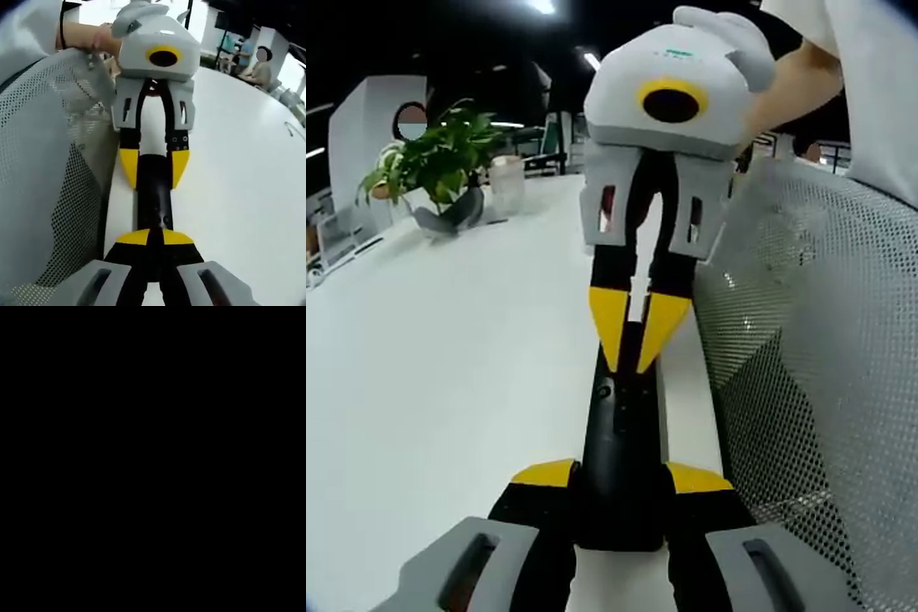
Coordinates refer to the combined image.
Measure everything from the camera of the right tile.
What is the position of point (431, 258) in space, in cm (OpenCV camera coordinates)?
(-32.0, -9.2, 39.7)

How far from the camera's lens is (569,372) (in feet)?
0.587

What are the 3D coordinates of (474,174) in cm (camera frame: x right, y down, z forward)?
(-32.5, -31.8, 52.6)

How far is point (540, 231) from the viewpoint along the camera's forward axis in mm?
453

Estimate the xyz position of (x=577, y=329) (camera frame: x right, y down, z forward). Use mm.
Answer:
(-29, 19, 219)

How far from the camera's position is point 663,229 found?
0.457 feet

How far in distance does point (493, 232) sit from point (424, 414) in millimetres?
408

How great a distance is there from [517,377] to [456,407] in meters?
0.050

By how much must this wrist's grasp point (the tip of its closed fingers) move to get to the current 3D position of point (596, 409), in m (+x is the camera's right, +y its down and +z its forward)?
(-0.012, -0.006, 0.017)

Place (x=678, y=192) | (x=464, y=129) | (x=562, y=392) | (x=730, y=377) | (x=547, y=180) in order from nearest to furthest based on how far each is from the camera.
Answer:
(x=678, y=192) < (x=562, y=392) < (x=730, y=377) < (x=464, y=129) < (x=547, y=180)

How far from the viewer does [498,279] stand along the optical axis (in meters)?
0.301

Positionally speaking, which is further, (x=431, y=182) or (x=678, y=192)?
(x=431, y=182)

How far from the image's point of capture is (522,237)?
0.431m

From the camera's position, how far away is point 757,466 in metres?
0.130

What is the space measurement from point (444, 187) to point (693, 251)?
605mm

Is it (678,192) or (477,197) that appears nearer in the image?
(678,192)

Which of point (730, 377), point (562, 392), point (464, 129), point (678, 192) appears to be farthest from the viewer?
point (464, 129)

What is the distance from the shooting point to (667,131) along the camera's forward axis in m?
0.110

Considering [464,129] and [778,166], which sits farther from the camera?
[464,129]

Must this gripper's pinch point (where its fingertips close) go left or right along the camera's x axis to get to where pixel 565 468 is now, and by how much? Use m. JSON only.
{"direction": "left", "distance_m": 0.023}

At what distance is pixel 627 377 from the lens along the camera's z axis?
0.482 feet

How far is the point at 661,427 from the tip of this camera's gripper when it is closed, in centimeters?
3.3

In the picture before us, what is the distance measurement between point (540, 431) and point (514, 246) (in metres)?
0.322

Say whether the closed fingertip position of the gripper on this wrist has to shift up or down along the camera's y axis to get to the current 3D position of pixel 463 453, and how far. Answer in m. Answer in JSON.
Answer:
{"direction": "down", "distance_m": 0.022}

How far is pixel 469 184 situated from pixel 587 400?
59.5 centimetres

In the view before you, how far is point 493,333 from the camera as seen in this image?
21.7cm

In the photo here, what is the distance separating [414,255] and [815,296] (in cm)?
60.6
